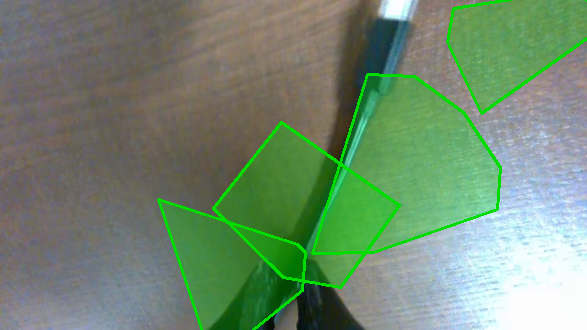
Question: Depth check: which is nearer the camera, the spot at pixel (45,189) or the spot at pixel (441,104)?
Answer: spot at pixel (441,104)

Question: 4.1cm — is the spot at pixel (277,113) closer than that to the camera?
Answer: No.

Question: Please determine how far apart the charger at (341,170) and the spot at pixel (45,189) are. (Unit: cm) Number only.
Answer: 11.2

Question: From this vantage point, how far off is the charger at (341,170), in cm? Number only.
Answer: 9.4

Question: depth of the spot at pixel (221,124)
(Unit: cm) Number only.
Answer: 9.9

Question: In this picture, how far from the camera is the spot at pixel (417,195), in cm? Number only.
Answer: 9.2

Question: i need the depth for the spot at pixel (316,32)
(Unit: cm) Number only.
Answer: 9.2

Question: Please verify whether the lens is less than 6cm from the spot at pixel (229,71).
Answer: No.

